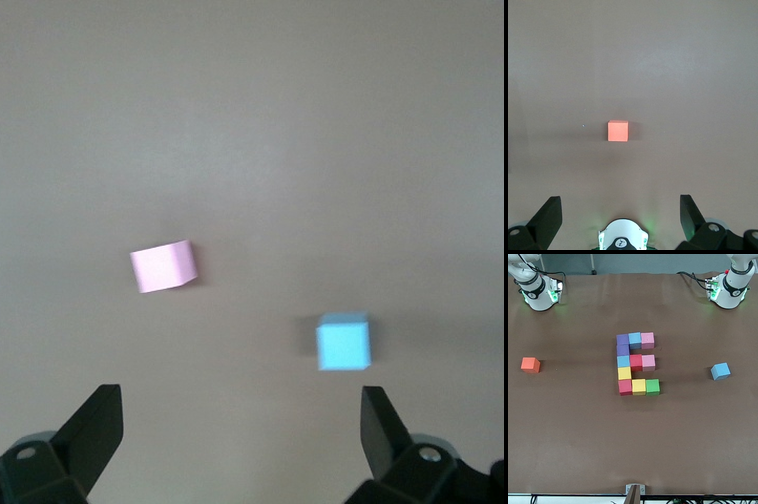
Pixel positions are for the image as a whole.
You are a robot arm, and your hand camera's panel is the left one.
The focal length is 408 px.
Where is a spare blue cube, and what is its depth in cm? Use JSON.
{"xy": [345, 340], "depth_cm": 53.5}
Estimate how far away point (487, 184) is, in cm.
53.3
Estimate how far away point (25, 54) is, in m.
0.634
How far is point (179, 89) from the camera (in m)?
0.595
